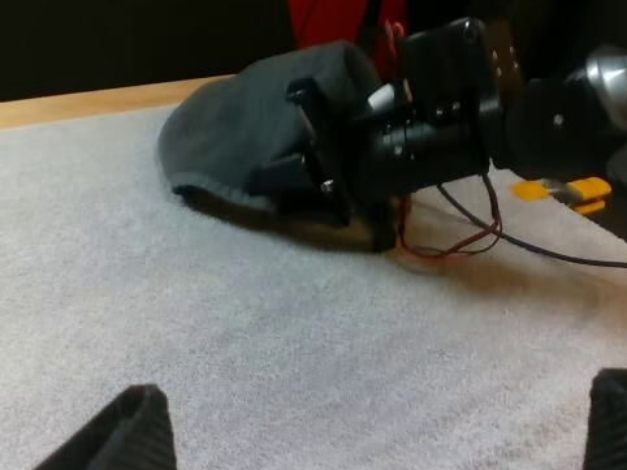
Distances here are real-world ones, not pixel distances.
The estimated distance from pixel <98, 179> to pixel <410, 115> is 11.1 inches.
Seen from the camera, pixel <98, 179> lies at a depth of 26.9 inches.
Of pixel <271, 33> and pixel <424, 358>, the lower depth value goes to pixel <424, 358>.
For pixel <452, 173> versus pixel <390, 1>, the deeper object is pixel <390, 1>.
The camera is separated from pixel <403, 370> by 20.7 inches.
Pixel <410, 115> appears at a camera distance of 21.9 inches.
